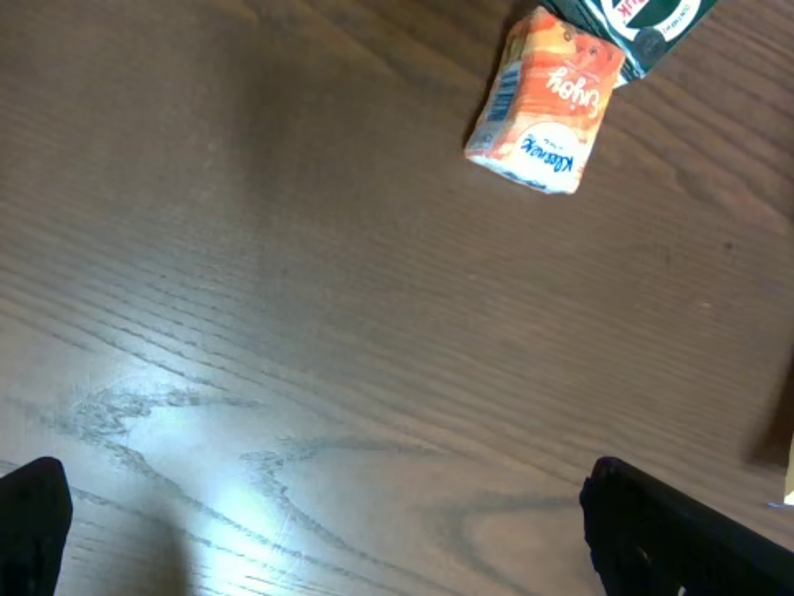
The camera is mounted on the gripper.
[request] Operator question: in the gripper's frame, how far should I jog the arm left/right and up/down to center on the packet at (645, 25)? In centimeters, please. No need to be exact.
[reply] 16cm to the right / 8cm up
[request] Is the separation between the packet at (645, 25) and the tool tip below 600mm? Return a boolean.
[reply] True
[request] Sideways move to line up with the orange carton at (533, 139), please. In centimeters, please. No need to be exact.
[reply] 10cm to the right
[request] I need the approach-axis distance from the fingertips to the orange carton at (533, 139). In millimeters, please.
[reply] About 188mm
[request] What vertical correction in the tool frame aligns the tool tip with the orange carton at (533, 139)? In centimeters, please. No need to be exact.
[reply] 3cm up
